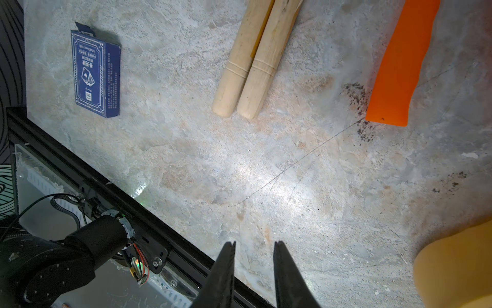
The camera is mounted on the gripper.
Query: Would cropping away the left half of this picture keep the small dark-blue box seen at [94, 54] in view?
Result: no
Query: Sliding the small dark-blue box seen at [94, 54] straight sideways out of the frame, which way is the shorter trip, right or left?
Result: left
